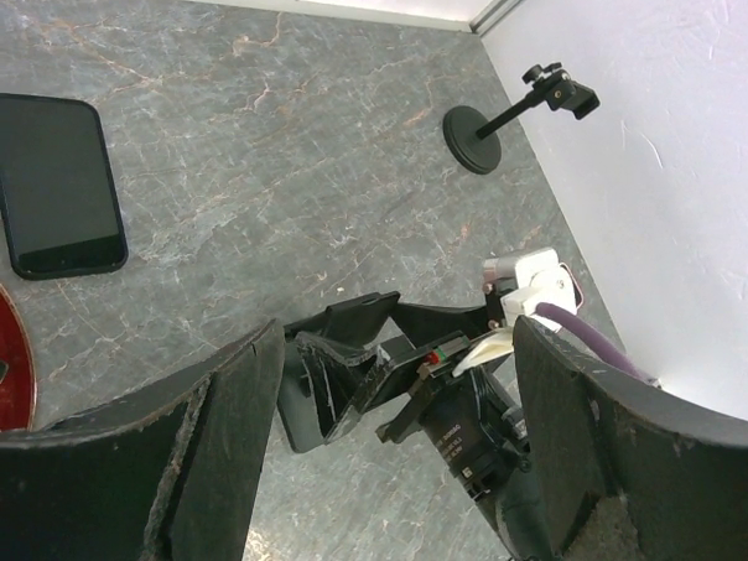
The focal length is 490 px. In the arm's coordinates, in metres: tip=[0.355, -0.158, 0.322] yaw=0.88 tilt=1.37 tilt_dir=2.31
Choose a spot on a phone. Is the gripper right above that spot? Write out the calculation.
Phone: at (58, 202)
Spot straight below the gripper: (173, 429)
Error right in the picture ≈ -0.118 m
Error up in the picture ≈ 0.158 m
Picture right, in the arm's axes = (cos(yaw), sin(yaw)) = (cos(0.88), sin(0.88)) = (0.637, 0.771)
Picture up, in the arm's axes = (-sin(yaw), cos(yaw)) = (-0.771, 0.637)
Move = error right * picture right + error up * picture up = -0.118 * (0.637, 0.771) + 0.158 * (-0.771, 0.637) = (-0.197, 0.010) m
New position = tip + move = (0.355, -0.158) + (-0.197, 0.010) = (0.158, -0.148) m
Distance to move = sqrt((-0.197)^2 + 0.010^2) = 0.197 m
Lined up (within 0.02 m)? 0.197 >= 0.02, so no
